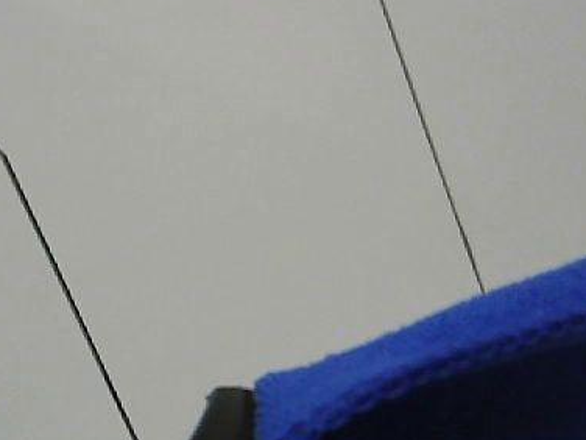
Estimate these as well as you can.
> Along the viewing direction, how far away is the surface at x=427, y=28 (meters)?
0.673 meters.
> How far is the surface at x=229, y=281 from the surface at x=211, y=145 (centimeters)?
10.5 centimeters.
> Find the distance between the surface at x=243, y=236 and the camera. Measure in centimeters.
59.7 centimeters.
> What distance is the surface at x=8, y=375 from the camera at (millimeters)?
510 millimeters.
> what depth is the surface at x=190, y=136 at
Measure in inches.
22.8 inches.
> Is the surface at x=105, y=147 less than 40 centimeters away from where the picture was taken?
No.
